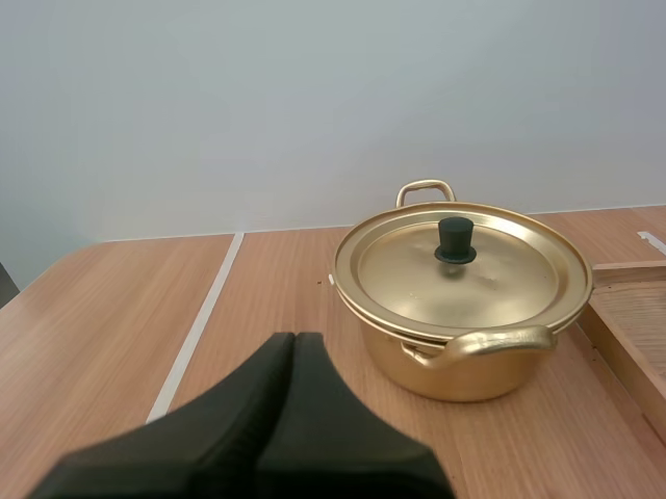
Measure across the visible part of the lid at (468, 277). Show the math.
True span ≈ 16.8 cm
Edges: (352, 230), (573, 320)
Span in the image = sqrt((573 - 352)^2 + (320 - 230)^2) = 239 px
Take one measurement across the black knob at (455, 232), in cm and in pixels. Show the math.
True span ≈ 3.2 cm
Edges: (455, 216), (455, 263)
Span in the image = 263 - 216 = 47 px
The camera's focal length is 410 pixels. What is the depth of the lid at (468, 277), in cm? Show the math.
Depth = focal length * true span / span in the image = 410 * 16.8 / 239 = 28.8 cm
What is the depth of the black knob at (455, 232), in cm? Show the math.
Depth = focal length * true span / span in the image = 410 * 3.2 / 47 = 27.9 cm
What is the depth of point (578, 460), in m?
0.226
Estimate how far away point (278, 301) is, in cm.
37.8
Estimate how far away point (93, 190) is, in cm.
48.2
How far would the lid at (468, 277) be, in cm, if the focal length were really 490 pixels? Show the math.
Depth = focal length * true span / span in the image = 490 * 16.8 / 239 = 34.4 cm
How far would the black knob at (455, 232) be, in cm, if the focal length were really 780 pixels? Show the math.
Depth = focal length * true span / span in the image = 780 * 3.2 / 47 = 53.1 cm
